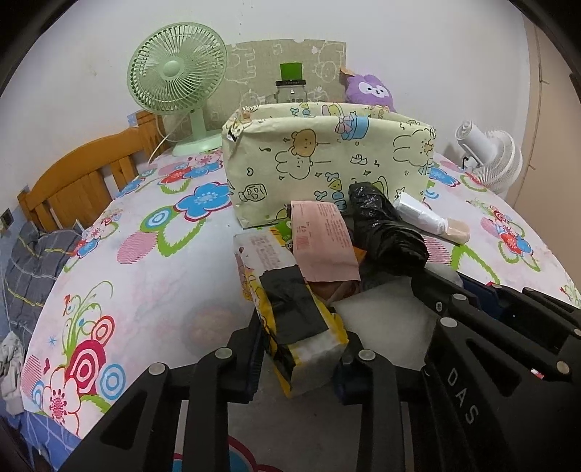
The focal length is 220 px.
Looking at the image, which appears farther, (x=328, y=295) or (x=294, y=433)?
(x=328, y=295)

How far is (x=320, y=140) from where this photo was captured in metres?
0.155

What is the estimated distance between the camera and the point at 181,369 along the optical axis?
7.0 centimetres

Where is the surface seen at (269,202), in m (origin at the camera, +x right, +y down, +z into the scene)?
(-0.020, -0.043, 0.187)

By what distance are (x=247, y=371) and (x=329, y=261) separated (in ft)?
0.265

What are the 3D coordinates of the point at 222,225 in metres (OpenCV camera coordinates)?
(-0.071, -0.028, 0.216)

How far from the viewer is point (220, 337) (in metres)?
0.129

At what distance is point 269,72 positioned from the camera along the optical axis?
0.471 metres

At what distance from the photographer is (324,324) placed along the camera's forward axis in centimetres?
7.6

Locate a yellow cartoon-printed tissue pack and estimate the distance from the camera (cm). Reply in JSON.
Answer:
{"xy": [301, 327], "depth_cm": 7.5}

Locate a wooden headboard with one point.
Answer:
(80, 178)

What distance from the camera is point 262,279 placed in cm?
9.2

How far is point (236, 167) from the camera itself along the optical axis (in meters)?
0.159

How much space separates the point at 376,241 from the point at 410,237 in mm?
24

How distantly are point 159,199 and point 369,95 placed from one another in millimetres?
545

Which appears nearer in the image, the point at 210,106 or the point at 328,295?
the point at 328,295

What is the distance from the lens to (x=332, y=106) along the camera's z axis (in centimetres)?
25.8

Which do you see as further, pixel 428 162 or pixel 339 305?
pixel 428 162

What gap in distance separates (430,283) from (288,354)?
0.087m

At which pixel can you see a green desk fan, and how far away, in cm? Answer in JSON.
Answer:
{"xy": [178, 80], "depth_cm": 28.7}
